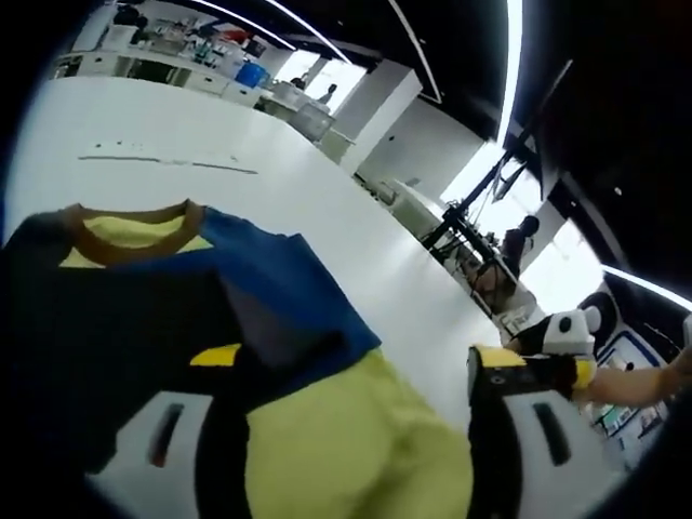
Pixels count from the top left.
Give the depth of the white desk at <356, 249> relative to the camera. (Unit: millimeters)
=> 348 mm
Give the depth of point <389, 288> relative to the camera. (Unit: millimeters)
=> 322 mm
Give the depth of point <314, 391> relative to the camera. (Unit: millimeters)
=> 130 mm
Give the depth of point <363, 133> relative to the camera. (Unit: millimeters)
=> 3841 mm
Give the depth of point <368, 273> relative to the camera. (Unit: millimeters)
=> 315 mm
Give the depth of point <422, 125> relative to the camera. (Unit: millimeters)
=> 4431 mm
